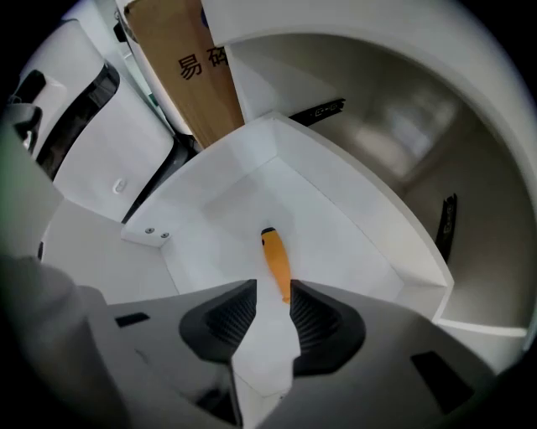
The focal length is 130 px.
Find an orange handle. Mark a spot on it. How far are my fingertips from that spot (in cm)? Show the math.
Where the fingertips would meet: at (262, 276), depth ≈ 10.7 cm
Orange handle: at (275, 264), depth ≈ 15.1 cm
Ahead = object depth − fingertip depth = 15.1 − 10.7 = 4.4 cm
Right of the fingertips ≈ 1.4 cm
Down from the fingertips ≈ 0.5 cm
Total distance = √(ahead² + right² + down²) = √(4.4² + 1.4² + 0.5²) = 4.6 cm
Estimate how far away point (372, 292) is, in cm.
13.4
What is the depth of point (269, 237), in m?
0.16
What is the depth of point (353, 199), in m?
0.14
